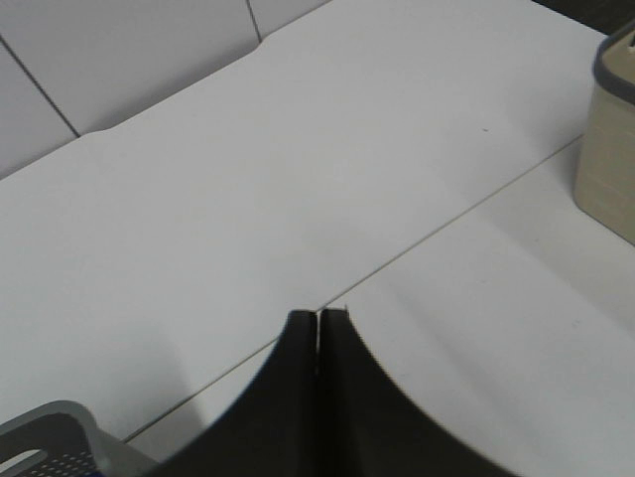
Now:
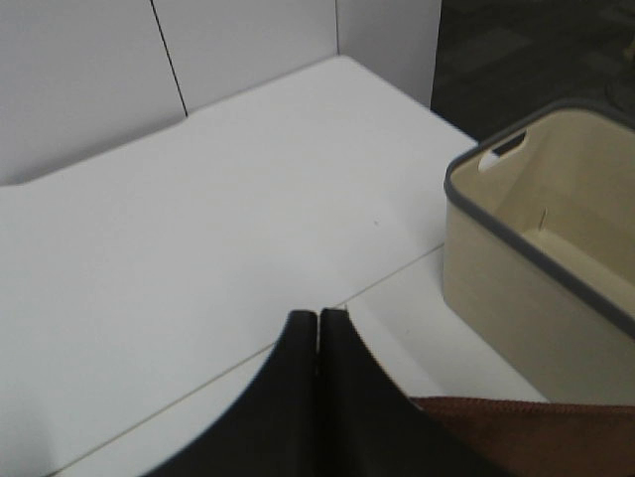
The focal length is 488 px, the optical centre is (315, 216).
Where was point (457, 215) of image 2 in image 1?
[608, 101]
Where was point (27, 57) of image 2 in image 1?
out of view
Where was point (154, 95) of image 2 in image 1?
[226, 21]
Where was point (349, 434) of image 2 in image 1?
on the gripper
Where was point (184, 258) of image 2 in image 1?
[284, 187]
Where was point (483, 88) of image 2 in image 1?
out of view
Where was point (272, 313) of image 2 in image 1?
[384, 233]
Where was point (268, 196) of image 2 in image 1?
[360, 114]
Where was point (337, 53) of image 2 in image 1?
out of view
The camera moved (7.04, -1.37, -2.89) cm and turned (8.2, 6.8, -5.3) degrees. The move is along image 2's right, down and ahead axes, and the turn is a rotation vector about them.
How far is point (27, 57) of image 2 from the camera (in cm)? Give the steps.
Same point in image 1: out of view, so can't triangulate
Estimated depth ≈ 83.8 cm
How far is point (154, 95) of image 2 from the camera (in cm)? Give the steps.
Same point in image 1: (226, 21)
Lens distortion: small
Without the rotation = (226, 21) rotated by (-8.2, -6.8, 5.3) degrees = (185, 84)
Shift in x = 185 - 154 = 31 px
Pixels from centre = 185 - 315 = -130 px
Depth = (focal length · move right - pixels from centre · move ahead) / shift = (488 · 7.04 - (-130) · (-2.89)) / 31 = (3435.52 - 375.7) / 31 = 3059.82 / 31 = 98.7 cm
